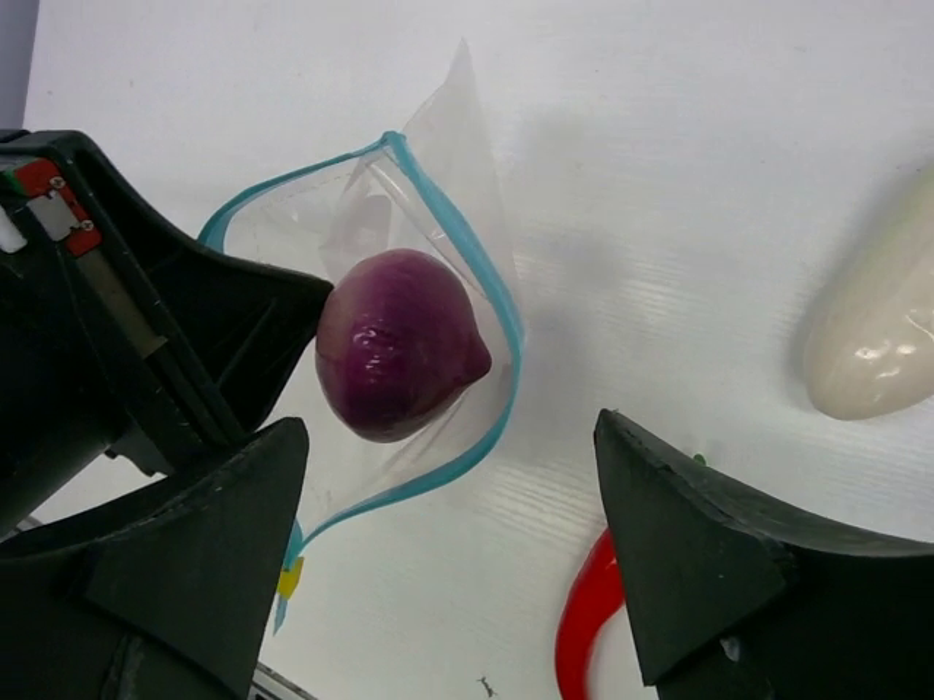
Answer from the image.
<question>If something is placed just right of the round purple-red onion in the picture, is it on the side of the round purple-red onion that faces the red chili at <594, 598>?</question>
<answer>yes</answer>
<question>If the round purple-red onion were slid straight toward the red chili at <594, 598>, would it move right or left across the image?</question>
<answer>right</answer>
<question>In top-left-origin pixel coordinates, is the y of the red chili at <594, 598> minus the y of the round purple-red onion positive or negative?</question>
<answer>positive</answer>
